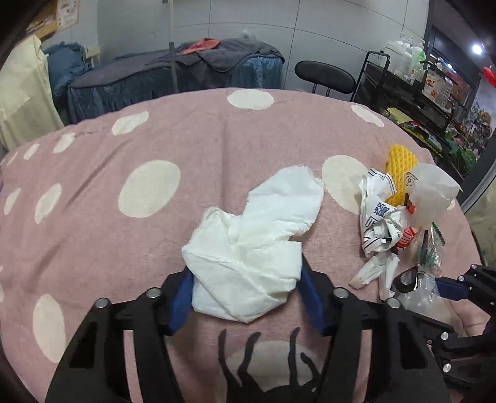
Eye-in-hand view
The white tissue wad at (243, 260) measures six centimetres across.
Straight-line distance, the pink blanket at (102, 202) to the white tissue wad at (243, 260): sixteen centimetres.
The range from the camera to the pink blanket at (102, 202) is fifteen centimetres.
